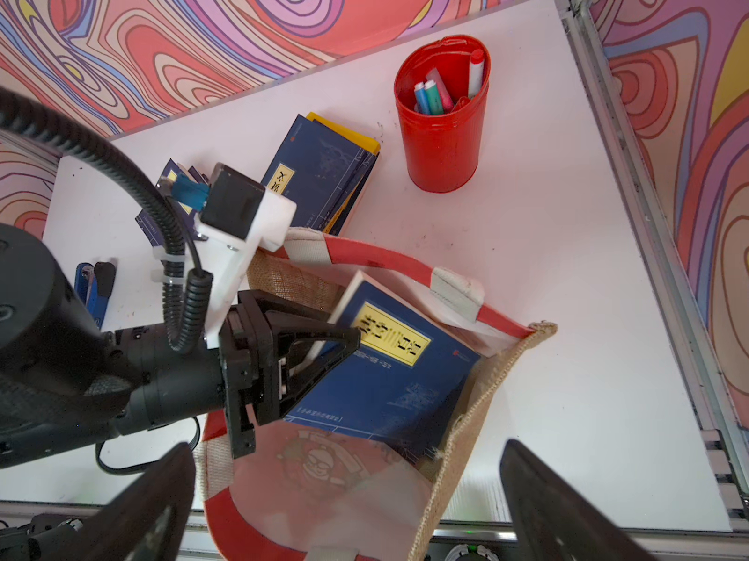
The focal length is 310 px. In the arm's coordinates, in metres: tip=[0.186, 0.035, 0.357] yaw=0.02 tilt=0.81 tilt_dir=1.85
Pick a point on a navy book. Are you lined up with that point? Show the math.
Navy book: at (388, 396)
Spot straight below the gripper: (414, 408)
Error right in the picture ≈ -0.023 m
Error up in the picture ≈ 0.012 m
Picture right, in the arm's axes = (cos(yaw), sin(yaw)) = (cos(0.02), sin(0.02)) = (1.000, 0.020)
Picture up, in the arm's axes = (-sin(yaw), cos(yaw)) = (-0.020, 1.000)
Move = error right × picture right + error up × picture up = -0.023 × (1.000, 0.020) + 0.012 × (-0.020, 1.000) = (-0.023, 0.012) m
Goal = tip + move = (0.186, 0.035) + (-0.023, 0.012) = (0.163, 0.047) m
Length of the move = √((-0.023)² + 0.012²) = 0.026 m
Lined up (within 0.02 m)? 0.026 ≥ 0.02, so no
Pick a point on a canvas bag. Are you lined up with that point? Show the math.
Canvas bag: at (451, 298)
Spot straight below the gripper: (414, 408)
Error right in the picture ≈ 0.042 m
Error up in the picture ≈ 0.082 m
Picture right, in the arm's axes = (cos(yaw), sin(yaw)) = (cos(0.02), sin(0.02)) = (1.000, 0.020)
Picture up, in the arm's axes = (-sin(yaw), cos(yaw)) = (-0.020, 1.000)
Move = error right × picture right + error up × picture up = 0.042 × (1.000, 0.020) + 0.082 × (-0.020, 1.000) = (0.040, 0.083) m
Goal = tip + move = (0.186, 0.035) + (0.040, 0.083) = (0.226, 0.118) m
Length of the move = √(0.040² + 0.083²) = 0.092 m
Lined up (within 0.02 m)? 0.092 ≥ 0.02, so no
